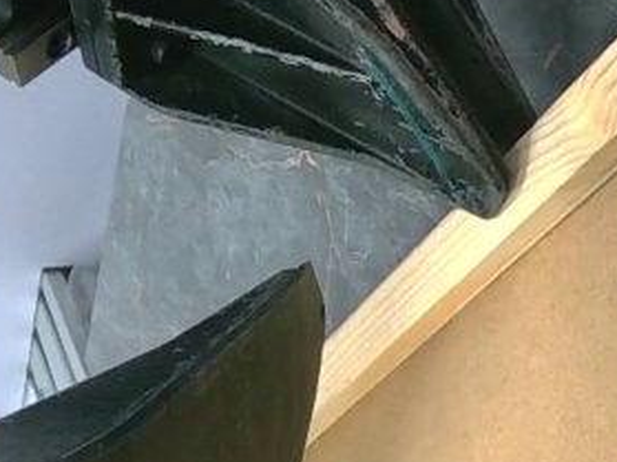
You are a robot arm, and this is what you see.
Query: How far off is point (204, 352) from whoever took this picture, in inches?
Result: 4.4 inches
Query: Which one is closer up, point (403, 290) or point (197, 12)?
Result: point (197, 12)
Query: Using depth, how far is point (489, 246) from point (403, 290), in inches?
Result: 1.4 inches
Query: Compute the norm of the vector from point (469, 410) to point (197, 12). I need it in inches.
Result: 4.2 inches
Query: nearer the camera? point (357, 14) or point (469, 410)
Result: point (357, 14)
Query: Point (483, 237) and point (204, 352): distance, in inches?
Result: 3.9 inches
